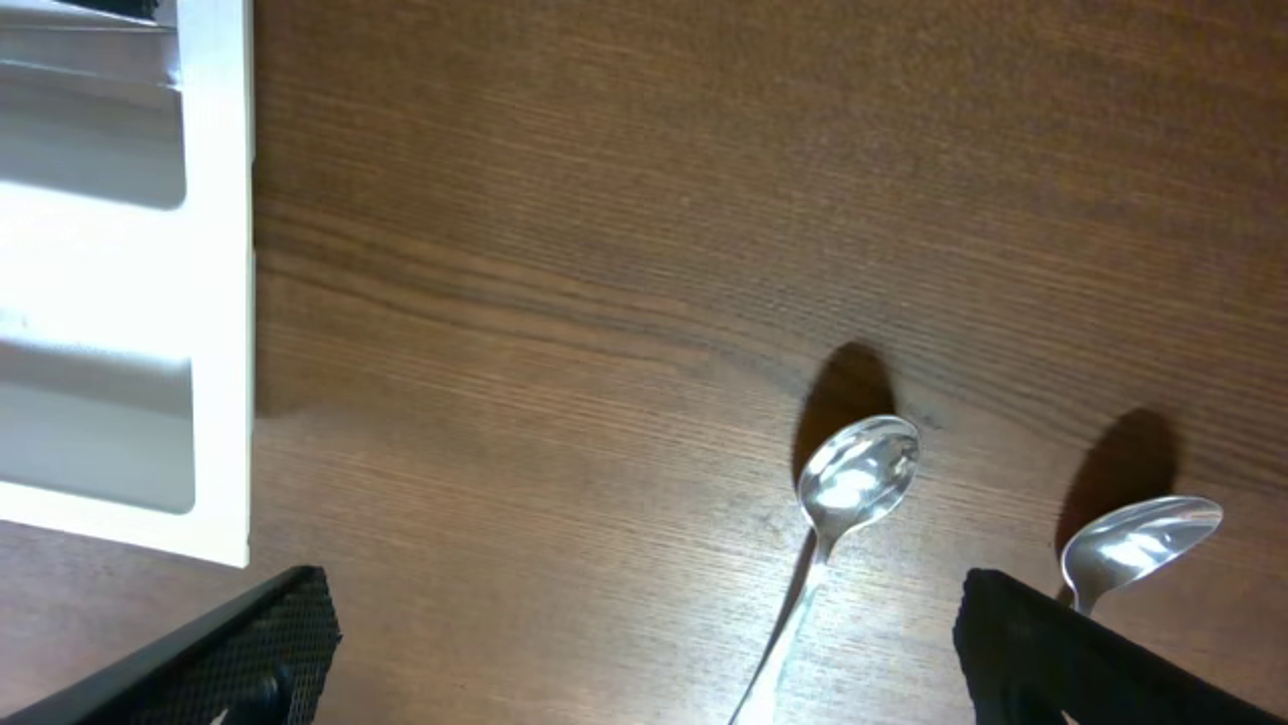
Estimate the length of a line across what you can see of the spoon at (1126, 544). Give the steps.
Real size ≈ 6.1 cm
Edge pixels: (1067, 583), (1199, 498)
Size in pixels = √((1199 - 1067)² + (583 - 498)²) = 157 px
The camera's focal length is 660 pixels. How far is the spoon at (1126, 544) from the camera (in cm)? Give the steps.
Depth = focal length × real size / size in pixels = 660 × 6.1 / 157 = 25.6 cm
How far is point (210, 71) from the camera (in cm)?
16.9
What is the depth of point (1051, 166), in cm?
21.6
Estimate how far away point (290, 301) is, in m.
0.244
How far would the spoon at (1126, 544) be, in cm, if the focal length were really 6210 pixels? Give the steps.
Depth = focal length × real size / size in pixels = 6210 × 6.1 / 157 = 241.3 cm
